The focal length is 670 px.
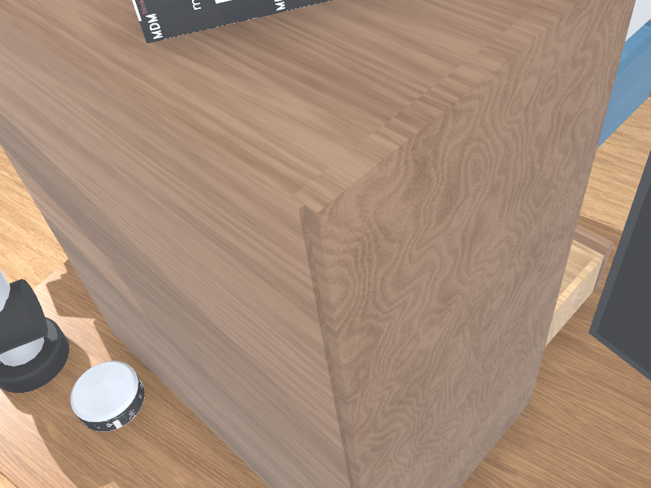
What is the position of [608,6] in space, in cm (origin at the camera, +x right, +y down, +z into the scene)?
(16.4, -13.8, 39.1)

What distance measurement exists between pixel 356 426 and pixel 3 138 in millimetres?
454

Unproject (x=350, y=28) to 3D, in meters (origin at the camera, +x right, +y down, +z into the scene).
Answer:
(0.013, -0.117, 0.366)

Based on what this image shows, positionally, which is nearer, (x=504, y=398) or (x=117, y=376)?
(x=504, y=398)

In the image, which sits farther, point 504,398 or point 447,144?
point 504,398

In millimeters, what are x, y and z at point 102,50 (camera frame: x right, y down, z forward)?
(-124, -108, 376)

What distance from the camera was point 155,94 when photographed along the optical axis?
34.3 centimetres

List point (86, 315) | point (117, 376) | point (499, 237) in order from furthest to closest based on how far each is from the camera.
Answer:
1. point (86, 315)
2. point (117, 376)
3. point (499, 237)

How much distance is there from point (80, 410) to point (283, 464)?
321 millimetres

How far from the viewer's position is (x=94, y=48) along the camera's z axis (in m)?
0.379

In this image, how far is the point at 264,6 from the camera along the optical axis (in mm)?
378

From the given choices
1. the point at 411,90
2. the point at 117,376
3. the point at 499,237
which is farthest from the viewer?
the point at 117,376

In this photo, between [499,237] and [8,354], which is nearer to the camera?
[499,237]

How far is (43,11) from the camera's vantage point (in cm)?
41.3

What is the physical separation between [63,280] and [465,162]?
2.660 feet

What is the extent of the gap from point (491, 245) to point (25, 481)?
2.141ft

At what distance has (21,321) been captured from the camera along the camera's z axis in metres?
0.818

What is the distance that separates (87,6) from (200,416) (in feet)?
1.764

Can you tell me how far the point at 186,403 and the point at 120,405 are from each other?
78 millimetres

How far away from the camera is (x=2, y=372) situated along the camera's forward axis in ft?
2.843

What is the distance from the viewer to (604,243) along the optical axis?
81.8 cm

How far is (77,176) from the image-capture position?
522 millimetres

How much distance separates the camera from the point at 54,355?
0.880 m
